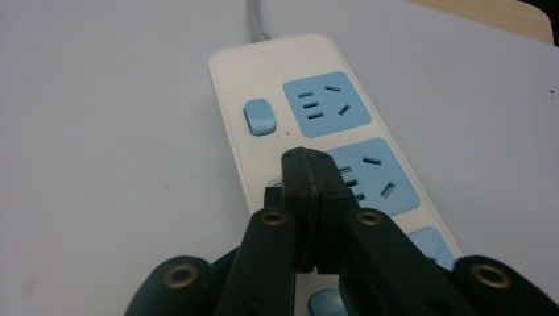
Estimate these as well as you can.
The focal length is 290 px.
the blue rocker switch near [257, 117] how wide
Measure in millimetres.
approx. 12 mm
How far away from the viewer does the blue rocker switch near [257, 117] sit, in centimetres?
approx. 12.7 cm
